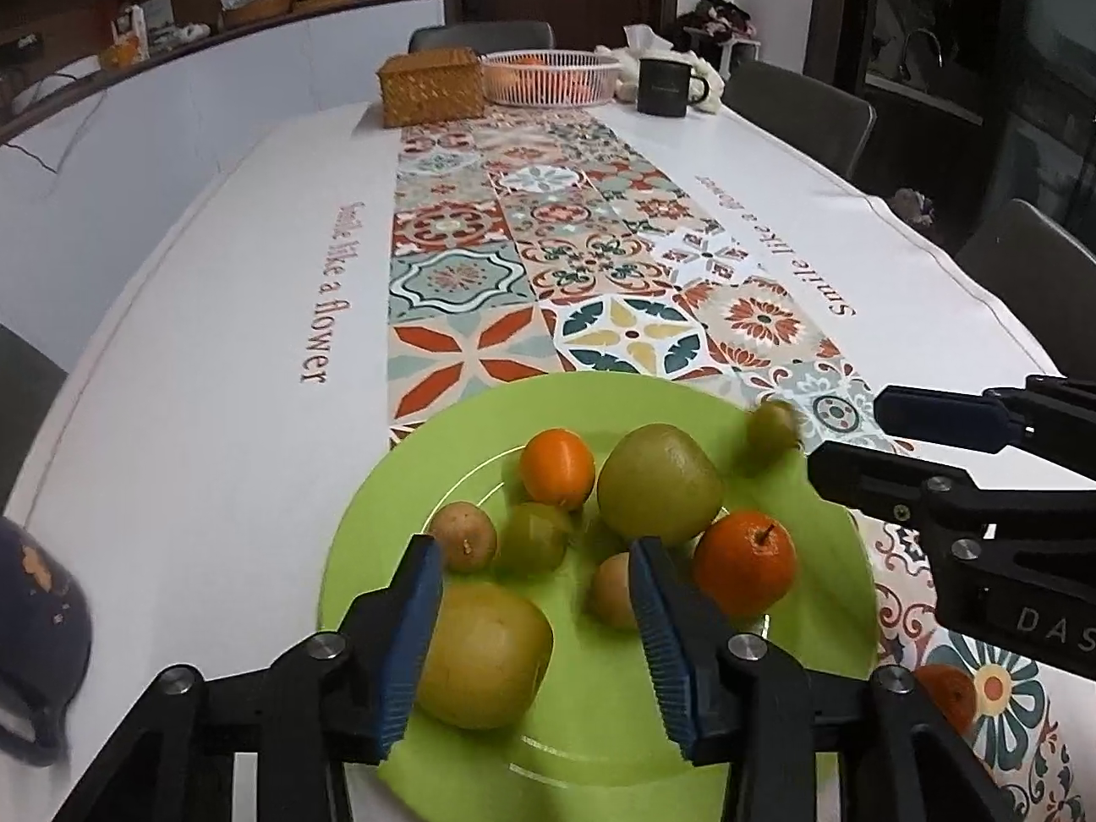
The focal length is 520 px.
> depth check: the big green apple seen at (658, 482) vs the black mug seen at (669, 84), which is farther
the black mug
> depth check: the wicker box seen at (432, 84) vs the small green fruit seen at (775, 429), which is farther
the wicker box
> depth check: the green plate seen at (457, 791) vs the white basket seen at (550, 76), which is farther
the white basket
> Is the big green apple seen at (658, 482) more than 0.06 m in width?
no
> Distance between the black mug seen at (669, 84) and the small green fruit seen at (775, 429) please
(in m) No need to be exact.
roughly 0.72 m
